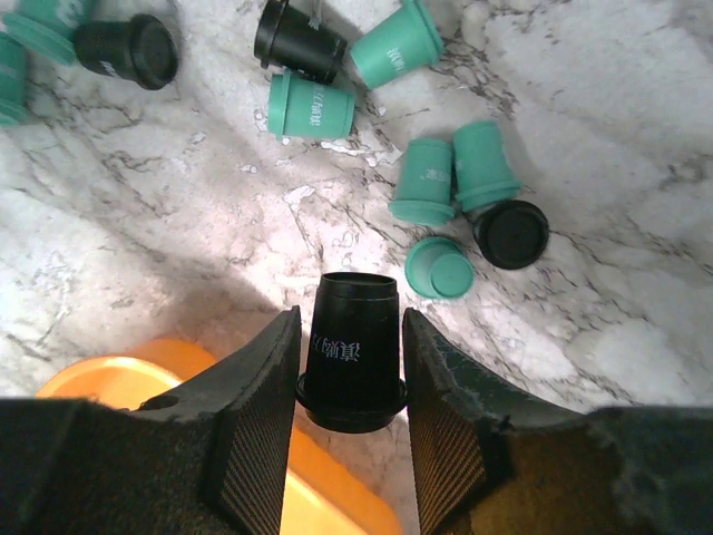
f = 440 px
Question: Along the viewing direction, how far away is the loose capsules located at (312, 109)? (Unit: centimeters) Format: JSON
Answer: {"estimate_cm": 22.2}

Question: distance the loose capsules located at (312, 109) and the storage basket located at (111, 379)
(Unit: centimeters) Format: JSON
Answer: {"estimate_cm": 20.5}

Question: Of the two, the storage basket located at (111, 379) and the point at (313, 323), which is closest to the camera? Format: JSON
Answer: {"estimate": "point at (313, 323)"}

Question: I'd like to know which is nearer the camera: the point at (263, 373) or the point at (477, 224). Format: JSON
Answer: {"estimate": "point at (263, 373)"}

